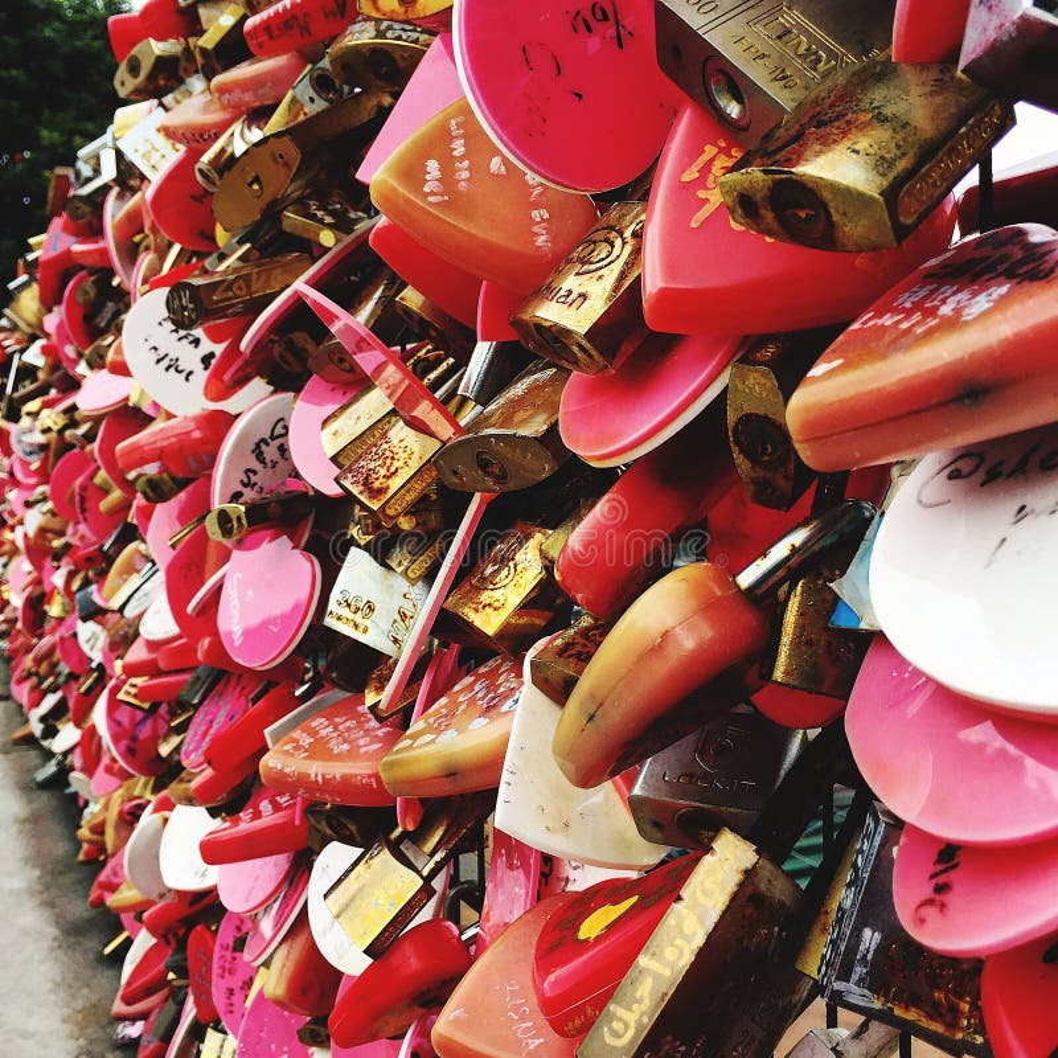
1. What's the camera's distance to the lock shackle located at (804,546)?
The lock shackle located at (804,546) sits 29.4 centimetres from the camera.
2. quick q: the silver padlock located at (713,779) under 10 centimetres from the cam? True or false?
False.
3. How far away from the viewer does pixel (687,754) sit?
From the lens, pixel (687,754) is about 33.0 centimetres away.
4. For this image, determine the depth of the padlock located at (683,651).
The camera depth at the padlock located at (683,651) is 28.5 centimetres.
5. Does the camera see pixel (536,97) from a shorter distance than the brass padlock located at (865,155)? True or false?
False.
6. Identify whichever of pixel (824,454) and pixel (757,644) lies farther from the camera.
Of pixel (824,454) and pixel (757,644), the more remote from the camera is pixel (757,644).
